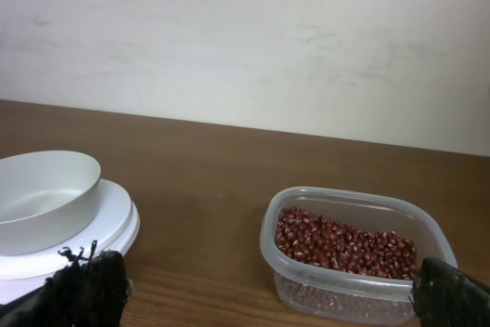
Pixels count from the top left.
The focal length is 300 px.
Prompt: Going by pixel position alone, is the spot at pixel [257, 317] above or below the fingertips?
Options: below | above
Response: below

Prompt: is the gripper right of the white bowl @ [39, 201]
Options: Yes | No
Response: Yes

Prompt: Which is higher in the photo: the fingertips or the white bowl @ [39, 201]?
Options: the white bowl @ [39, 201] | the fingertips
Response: the white bowl @ [39, 201]

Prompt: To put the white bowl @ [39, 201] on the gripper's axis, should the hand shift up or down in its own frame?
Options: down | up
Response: down

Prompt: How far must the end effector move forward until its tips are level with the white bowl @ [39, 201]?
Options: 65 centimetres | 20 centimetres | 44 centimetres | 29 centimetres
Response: 20 centimetres

